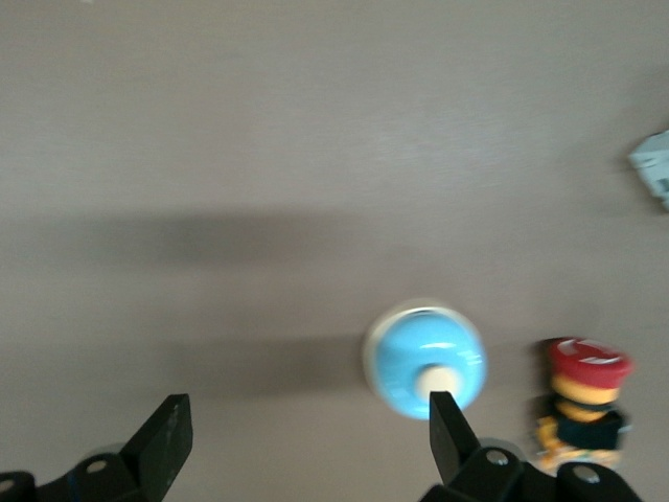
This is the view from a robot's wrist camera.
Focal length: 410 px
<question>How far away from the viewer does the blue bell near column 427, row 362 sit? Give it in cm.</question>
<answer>20.5 cm.</answer>
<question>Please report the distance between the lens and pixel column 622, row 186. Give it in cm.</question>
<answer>22.4 cm.</answer>
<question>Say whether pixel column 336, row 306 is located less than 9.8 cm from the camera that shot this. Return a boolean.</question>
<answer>False</answer>
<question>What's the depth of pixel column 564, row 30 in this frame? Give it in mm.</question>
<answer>211 mm.</answer>
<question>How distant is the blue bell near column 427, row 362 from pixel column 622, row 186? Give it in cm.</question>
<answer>14.8 cm.</answer>
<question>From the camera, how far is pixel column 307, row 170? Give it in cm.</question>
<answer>22.1 cm.</answer>
